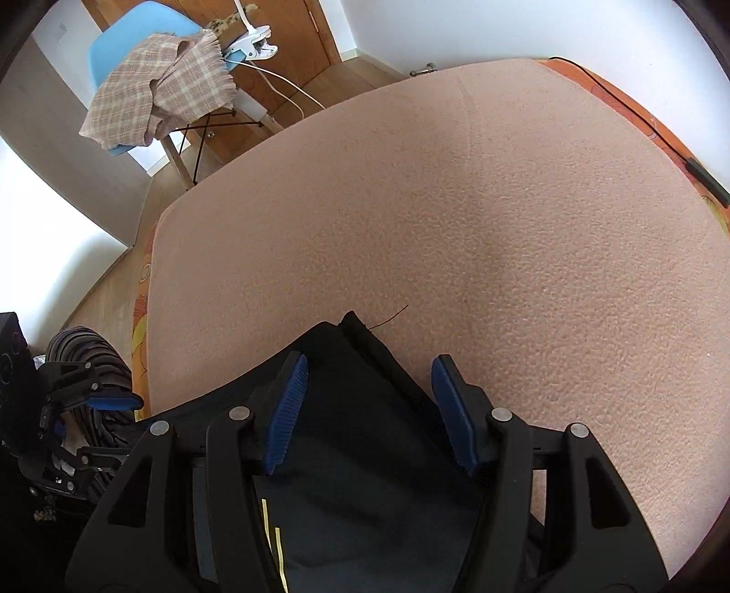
Roughly how far is pixel column 460, row 451 from pixel column 486, row 440 in the actual scene? Roughly is fine.
1 cm.
Please estimate how far pixel column 512, row 364 lies from pixel column 389, row 388. Roughly is fine.
6 cm.
Now find how far pixel column 404, row 268 is from pixel column 360, row 59. Roughly is fine.
147 cm.
